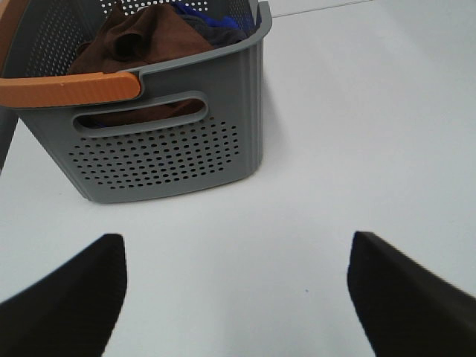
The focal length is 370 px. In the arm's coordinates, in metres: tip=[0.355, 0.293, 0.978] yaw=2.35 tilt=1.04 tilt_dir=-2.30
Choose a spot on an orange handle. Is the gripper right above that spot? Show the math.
Orange handle: pixel (68, 89)
Spot straight below the gripper: below the picture
Offset right in the picture ≈ -0.141 m
Offset up in the picture ≈ 0.179 m
Picture right, in the arm's axes = (cos(yaw), sin(yaw)) = (cos(2.35), sin(2.35)) = (-0.703, 0.711)
Picture up, in the arm's axes = (-sin(yaw), cos(yaw)) = (-0.711, -0.703)
Move = offset right * picture right + offset up * picture up = -0.141 * (-0.703, 0.711) + 0.179 * (-0.711, -0.703) = (-0.028, -0.226) m
Goal = tip + move = (0.355, 0.293) + (-0.028, -0.226) = (0.327, 0.067) m
Distance to move = sqrt((-0.028)^2 + (-0.226)^2) = 0.228 m
Lined up (within 0.02 m)? 0.228 >= 0.02, so no
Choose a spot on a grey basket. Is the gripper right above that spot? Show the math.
Grey basket: pixel (164, 149)
Spot straight below the gripper: below the picture
Offset right in the picture ≈ -0.087 m
Offset up in the picture ≈ 0.194 m
Picture right, in the arm's axes = (cos(yaw), sin(yaw)) = (cos(2.35), sin(2.35)) = (-0.703, 0.711)
Picture up, in the arm's axes = (-sin(yaw), cos(yaw)) = (-0.711, -0.703)
Move = offset right * picture right + offset up * picture up = -0.087 * (-0.703, 0.711) + 0.194 * (-0.711, -0.703) = (-0.077, -0.198) m
Goal = tip + move = (0.355, 0.293) + (-0.077, -0.198) = (0.278, 0.095) m
Distance to move = sqrt((-0.077)^2 + (-0.198)^2) = 0.212 m
Lined up (within 0.02 m)? 0.212 >= 0.02, so no
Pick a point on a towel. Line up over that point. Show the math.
Towel: pixel (142, 38)
Spot straight below the gripper: below the picture
Offset right in the picture ≈ -0.122 m
Offset up in the picture ≈ 0.337 m
Picture right, in the arm's axes = (cos(yaw), sin(yaw)) = (cos(2.35), sin(2.35)) = (-0.703, 0.711)
Picture up, in the arm's axes = (-sin(yaw), cos(yaw)) = (-0.711, -0.703)
Move = offset right * picture right + offset up * picture up = -0.122 * (-0.703, 0.711) + 0.337 * (-0.711, -0.703) = (-0.154, -0.324) m
Goal = tip + move = (0.355, 0.293) + (-0.154, -0.324) = (0.201, -0.031) m
Distance to move = sqrt((-0.154)^2 + (-0.324)^2) = 0.359 m
Lined up before the move (within 0.02 m)? 0.359 >= 0.02, so no
